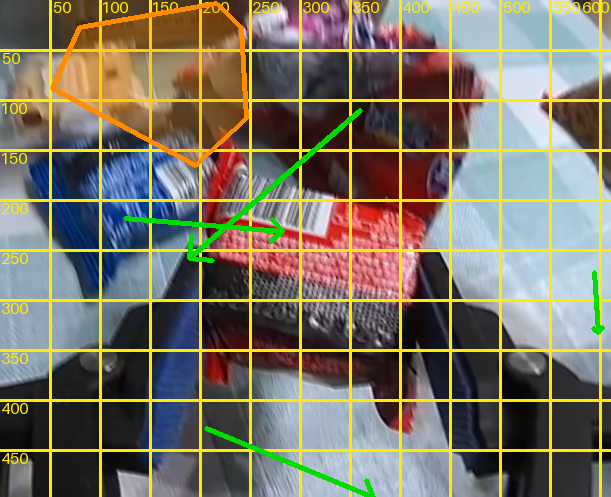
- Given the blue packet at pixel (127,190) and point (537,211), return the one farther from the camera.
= point (537,211)
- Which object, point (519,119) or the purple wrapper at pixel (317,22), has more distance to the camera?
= point (519,119)
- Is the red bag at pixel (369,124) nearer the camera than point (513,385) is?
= No.
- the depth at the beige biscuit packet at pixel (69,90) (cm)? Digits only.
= 21.5
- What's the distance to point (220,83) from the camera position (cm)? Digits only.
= 26.6
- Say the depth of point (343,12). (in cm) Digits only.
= 21.0
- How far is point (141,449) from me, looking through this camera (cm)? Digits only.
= 7.0
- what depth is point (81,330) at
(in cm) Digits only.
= 19.0
